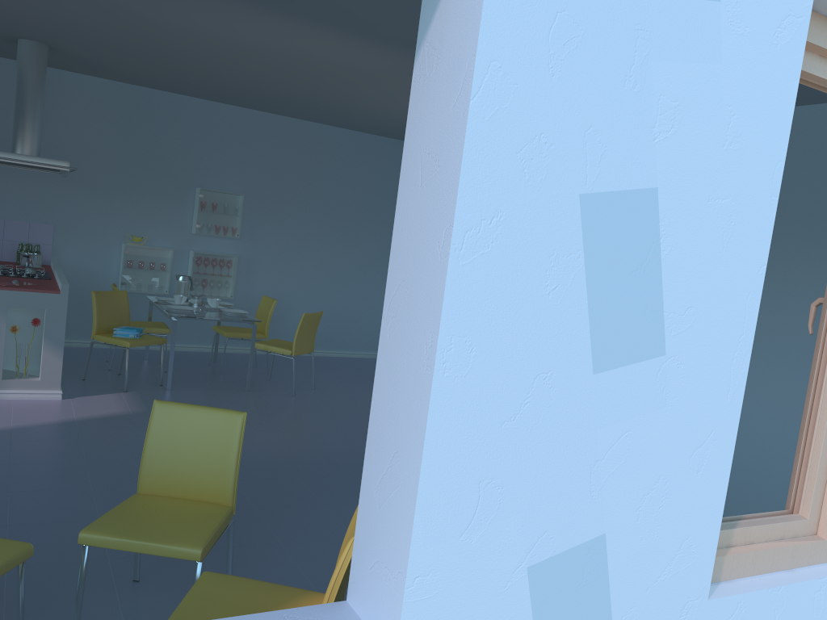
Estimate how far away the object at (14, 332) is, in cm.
482.5
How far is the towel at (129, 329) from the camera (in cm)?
559.9
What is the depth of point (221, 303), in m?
6.53
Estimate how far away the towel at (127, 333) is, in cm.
559.7
